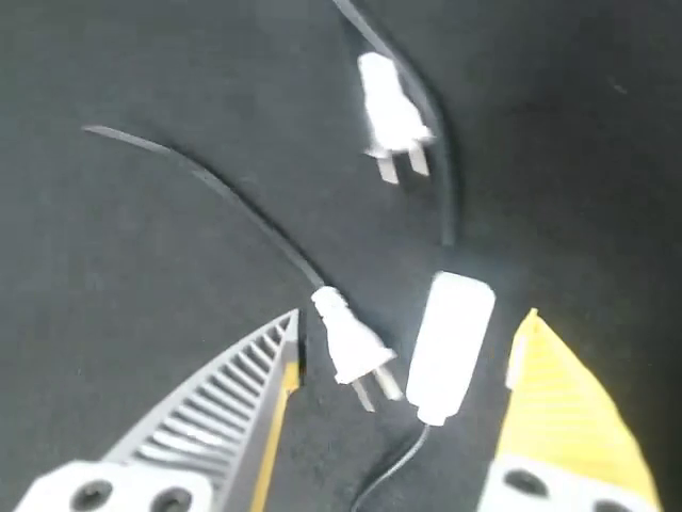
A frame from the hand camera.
1. So how far away from us is the surface at <344, 379> in this picture in mm?
197
2. Calculate the distance from the surface at <344, 379> to the surface at <650, 301>. Report lengths in mm.
120
3. I'd like the distance from the camera to the surface at <372, 244>. Report lengths in mm.
206
4. Depth reading at the surface at <434, 281> in mm?
199
5. Say the depth of the surface at <399, 308>. Report lengths in mm.
204
6. How far do you reckon the surface at <399, 308> is from the surface at <567, 188> in mm?
81
7. From this vantage point, how far off is the surface at <650, 301> in mm?
182
8. how about the surface at <460, 155>, is it farther than 92 mm from the camera
Return a boolean.
True
